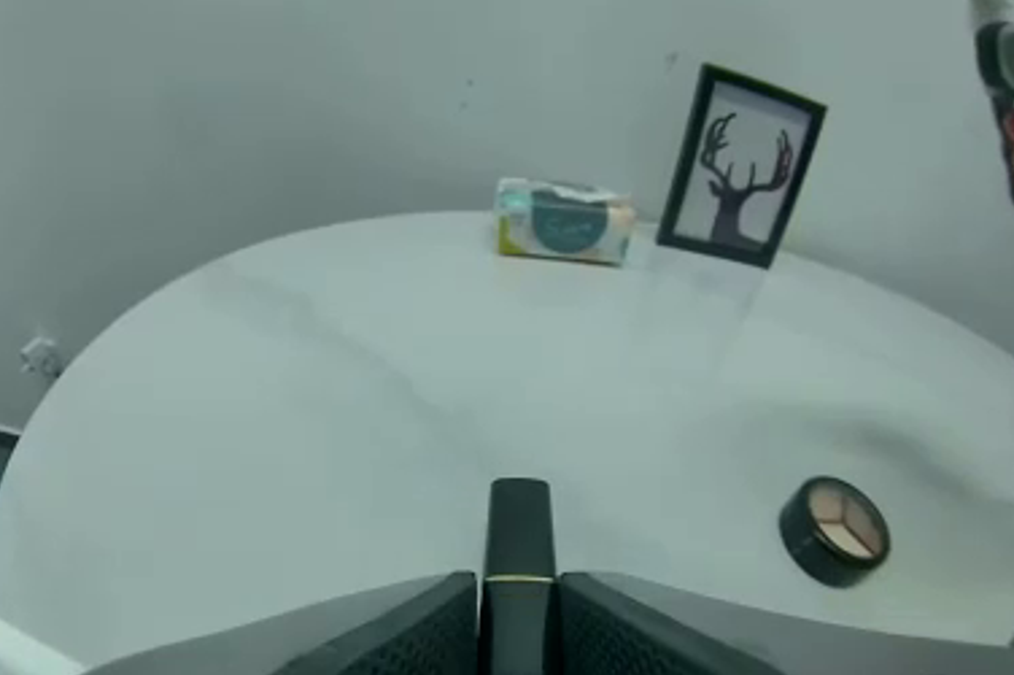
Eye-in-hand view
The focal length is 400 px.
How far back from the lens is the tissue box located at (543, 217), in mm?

336 millimeters

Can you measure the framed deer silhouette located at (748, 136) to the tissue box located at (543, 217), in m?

0.265 meters

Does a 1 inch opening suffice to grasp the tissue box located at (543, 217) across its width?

no

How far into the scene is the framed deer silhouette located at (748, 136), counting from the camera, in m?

0.366 meters

